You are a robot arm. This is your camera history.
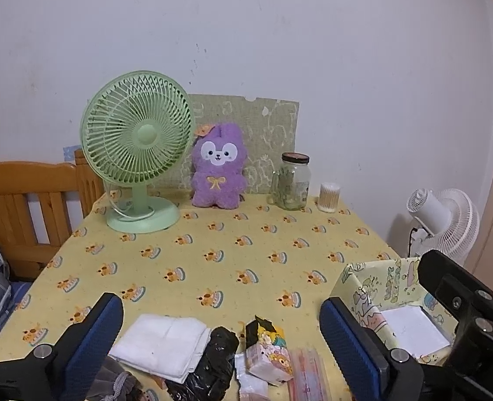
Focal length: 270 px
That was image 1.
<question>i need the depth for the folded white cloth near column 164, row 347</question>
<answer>About 22.1 cm.</answer>
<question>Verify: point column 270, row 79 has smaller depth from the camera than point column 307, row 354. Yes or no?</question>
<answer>No.</answer>
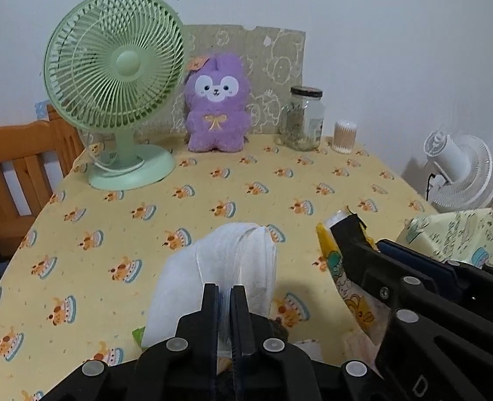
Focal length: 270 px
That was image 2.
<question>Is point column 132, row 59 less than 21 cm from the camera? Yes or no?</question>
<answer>No.</answer>
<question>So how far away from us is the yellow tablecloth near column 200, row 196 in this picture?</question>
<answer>About 41.0 cm.</answer>
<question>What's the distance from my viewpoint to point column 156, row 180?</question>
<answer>About 44.8 cm.</answer>
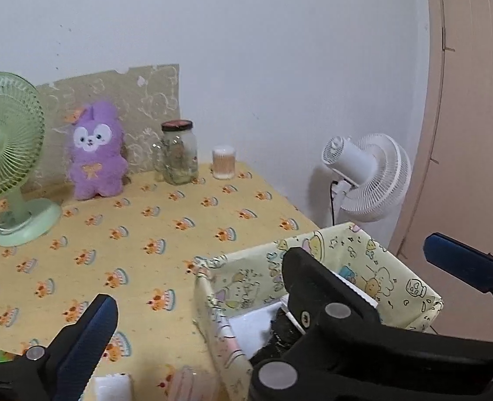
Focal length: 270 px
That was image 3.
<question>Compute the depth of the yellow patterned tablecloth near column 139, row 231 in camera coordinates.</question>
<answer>About 43.5 cm.</answer>
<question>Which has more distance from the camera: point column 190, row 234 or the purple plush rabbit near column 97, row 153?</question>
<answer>The purple plush rabbit near column 97, row 153.</answer>
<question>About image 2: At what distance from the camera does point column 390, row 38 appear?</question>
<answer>About 58.2 cm.</answer>
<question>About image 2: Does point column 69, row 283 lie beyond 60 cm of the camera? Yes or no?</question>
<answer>No.</answer>
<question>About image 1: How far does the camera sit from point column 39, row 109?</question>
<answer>About 59.2 cm.</answer>
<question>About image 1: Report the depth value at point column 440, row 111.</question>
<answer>About 77.5 cm.</answer>
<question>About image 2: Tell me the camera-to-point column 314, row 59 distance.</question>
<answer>About 59.6 cm.</answer>
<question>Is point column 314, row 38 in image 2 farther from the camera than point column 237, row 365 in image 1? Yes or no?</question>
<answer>Yes.</answer>
